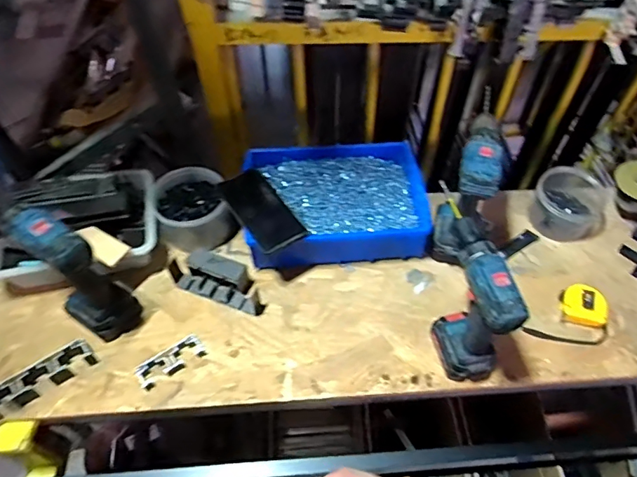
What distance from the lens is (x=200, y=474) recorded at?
25.73 inches

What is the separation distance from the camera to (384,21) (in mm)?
811

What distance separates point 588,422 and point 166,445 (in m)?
1.001

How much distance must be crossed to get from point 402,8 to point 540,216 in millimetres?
436

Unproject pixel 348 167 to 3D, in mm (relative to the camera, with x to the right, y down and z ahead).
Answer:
(54, -125, 868)

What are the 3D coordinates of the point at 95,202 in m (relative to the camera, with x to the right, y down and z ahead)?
(-0.349, -0.056, 0.810)

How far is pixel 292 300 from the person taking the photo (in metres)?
0.787

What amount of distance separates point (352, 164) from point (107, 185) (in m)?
0.403

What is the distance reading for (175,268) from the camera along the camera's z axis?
79.1cm

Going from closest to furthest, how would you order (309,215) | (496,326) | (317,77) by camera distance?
(496,326)
(309,215)
(317,77)

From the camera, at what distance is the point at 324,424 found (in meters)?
1.238

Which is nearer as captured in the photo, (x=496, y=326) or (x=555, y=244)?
(x=496, y=326)

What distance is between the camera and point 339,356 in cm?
73.5

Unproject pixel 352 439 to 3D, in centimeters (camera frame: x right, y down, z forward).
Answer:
(8.7, 50.5, 122.6)

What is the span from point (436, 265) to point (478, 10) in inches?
16.56

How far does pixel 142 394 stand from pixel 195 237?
25.5 centimetres

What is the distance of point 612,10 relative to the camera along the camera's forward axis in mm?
799

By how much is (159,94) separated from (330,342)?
17.30 inches

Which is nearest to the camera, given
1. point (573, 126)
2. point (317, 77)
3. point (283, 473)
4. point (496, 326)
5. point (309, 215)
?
point (496, 326)

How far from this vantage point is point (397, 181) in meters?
0.850

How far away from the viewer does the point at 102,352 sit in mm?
745

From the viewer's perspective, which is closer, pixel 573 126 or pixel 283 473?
pixel 283 473

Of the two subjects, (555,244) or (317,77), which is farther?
(317,77)
